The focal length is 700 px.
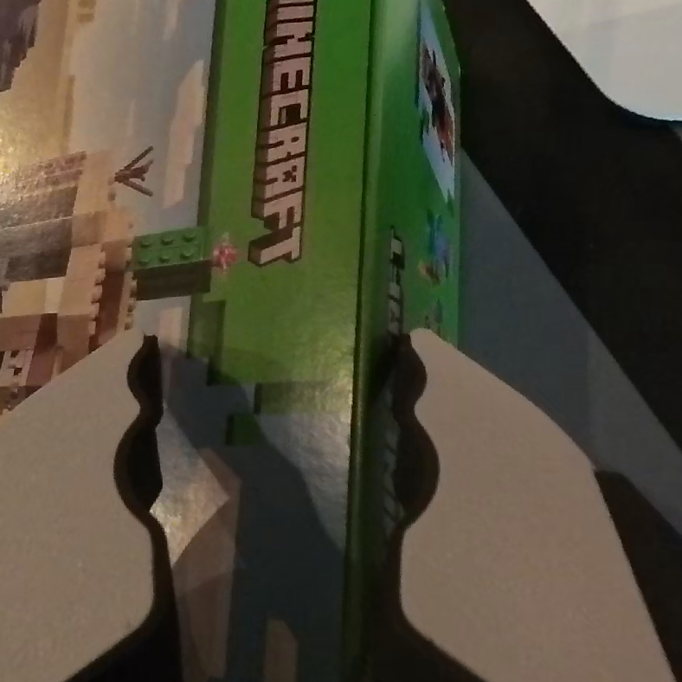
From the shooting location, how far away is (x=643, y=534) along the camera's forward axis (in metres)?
0.085

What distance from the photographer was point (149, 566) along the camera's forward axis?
7.5cm

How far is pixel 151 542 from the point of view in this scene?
78 millimetres

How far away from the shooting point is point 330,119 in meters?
0.143

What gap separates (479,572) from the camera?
0.078 m
